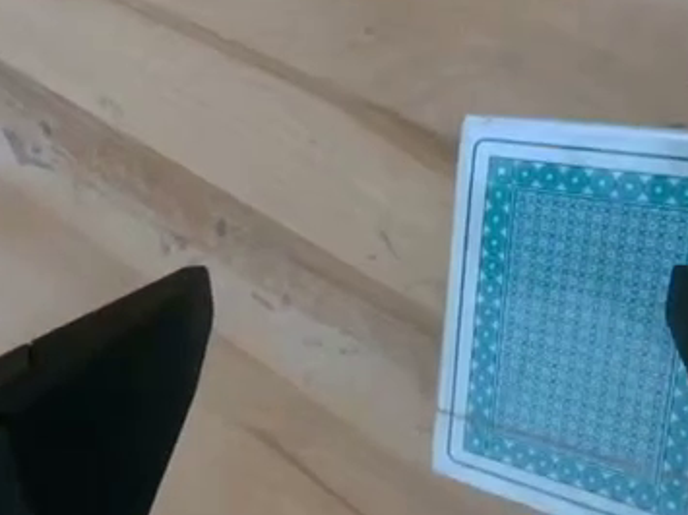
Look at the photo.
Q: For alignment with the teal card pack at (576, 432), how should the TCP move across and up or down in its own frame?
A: Right: 1.3 inches, then down: 1.8 inches
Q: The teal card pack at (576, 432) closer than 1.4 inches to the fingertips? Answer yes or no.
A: No
